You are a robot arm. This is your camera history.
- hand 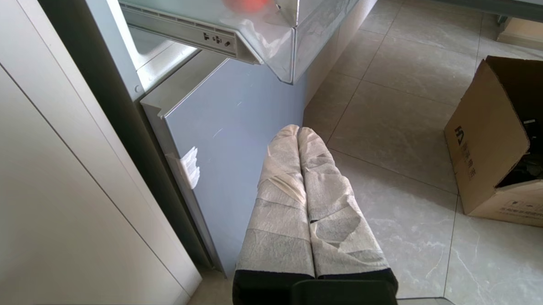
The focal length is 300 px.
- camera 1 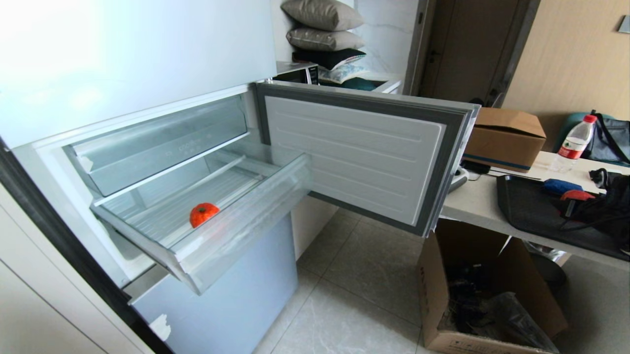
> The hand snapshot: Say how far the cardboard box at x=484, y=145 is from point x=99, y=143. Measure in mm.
1279
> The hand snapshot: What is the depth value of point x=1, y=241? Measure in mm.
367
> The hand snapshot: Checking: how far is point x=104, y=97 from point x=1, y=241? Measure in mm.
227
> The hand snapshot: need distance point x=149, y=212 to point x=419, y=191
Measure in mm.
1116
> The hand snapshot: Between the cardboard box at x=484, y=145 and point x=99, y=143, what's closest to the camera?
point x=99, y=143
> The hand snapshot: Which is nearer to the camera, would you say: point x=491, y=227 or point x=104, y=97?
point x=104, y=97
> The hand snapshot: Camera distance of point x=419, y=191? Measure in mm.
1287
